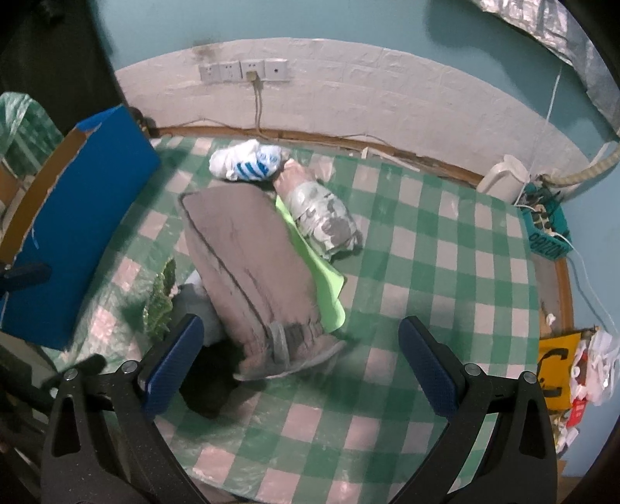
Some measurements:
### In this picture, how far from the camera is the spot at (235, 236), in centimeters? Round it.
21

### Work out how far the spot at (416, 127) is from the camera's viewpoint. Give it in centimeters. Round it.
67

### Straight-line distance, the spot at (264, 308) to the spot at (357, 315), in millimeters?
98

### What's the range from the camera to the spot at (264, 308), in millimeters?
178

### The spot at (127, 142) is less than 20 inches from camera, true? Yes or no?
yes

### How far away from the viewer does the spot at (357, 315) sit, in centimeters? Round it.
22

